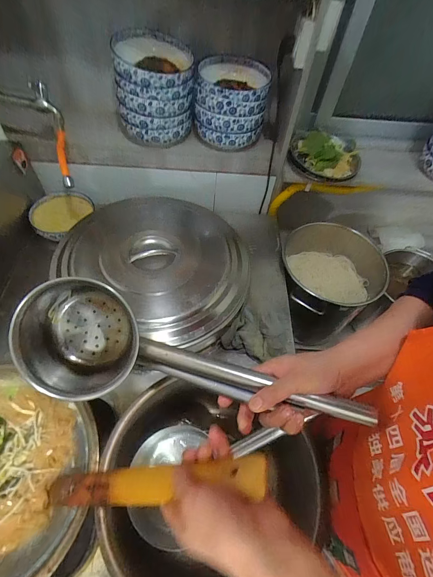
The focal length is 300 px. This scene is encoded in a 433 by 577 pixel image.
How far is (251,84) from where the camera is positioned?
0.860 m

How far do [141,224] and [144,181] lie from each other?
0.674 feet

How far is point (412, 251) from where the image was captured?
3.259 ft

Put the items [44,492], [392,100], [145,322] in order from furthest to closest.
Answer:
[392,100], [145,322], [44,492]

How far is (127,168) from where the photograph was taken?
0.883 meters

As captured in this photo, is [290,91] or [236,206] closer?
[290,91]

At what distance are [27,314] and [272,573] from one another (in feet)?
1.318

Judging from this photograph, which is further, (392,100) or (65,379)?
(392,100)

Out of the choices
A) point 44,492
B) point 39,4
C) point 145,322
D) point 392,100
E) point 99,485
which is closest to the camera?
point 99,485

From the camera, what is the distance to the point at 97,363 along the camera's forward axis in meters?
0.455

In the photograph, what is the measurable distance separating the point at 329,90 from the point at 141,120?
565 millimetres

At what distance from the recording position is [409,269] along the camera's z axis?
1.002 metres

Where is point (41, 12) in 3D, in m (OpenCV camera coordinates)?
(-0.448, -0.706, 0.778)

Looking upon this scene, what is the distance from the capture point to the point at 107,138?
34.27 inches

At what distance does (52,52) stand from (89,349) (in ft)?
3.118

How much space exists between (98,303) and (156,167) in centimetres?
57.0

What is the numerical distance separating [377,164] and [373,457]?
2.885 feet

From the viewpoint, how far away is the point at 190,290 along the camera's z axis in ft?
2.241

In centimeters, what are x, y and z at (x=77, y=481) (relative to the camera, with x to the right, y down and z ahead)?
(-19.3, 26.8, 42.3)

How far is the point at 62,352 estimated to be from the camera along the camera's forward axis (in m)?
0.448

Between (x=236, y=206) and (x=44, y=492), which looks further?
(x=236, y=206)

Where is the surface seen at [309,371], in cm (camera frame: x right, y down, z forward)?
(10.9, 9.7, 35.8)

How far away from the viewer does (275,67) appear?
785mm
